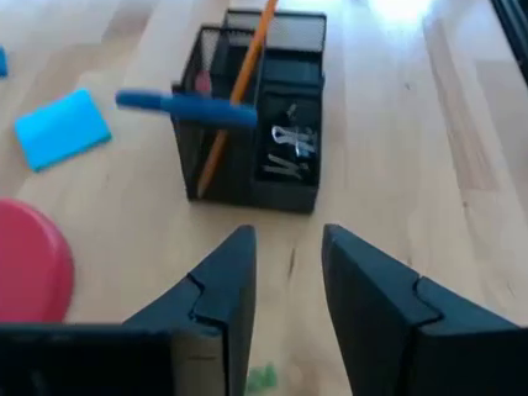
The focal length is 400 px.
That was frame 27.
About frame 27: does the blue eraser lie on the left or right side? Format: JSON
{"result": "left"}
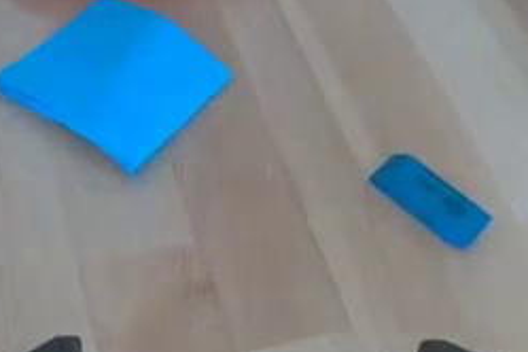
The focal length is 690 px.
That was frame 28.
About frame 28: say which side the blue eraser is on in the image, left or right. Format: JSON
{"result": "right"}
